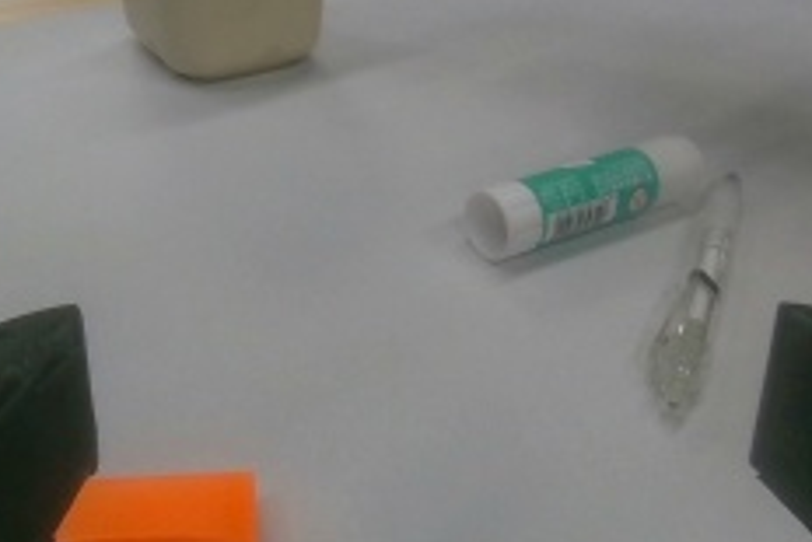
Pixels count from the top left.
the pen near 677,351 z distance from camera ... 229 mm
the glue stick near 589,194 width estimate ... 25 mm
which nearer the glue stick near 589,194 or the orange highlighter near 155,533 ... the orange highlighter
